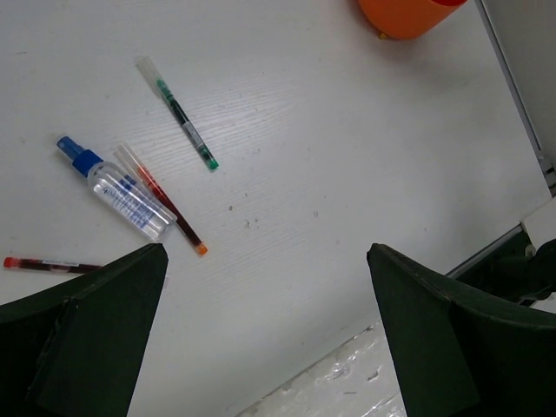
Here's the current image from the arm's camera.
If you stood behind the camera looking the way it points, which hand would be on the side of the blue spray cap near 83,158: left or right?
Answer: left
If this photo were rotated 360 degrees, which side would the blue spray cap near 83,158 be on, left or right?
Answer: left
